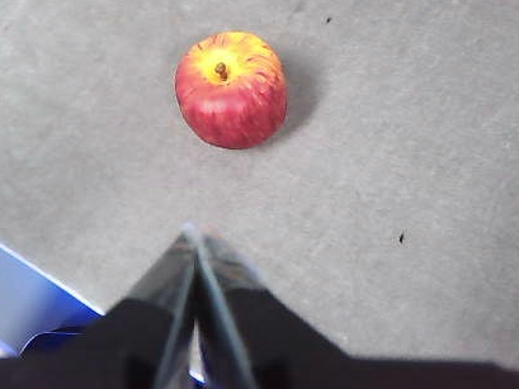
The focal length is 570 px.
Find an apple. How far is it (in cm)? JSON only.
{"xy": [232, 90], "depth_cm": 33.7}
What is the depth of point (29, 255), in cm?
39.1
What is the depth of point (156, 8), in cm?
45.4
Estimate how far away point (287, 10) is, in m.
0.429
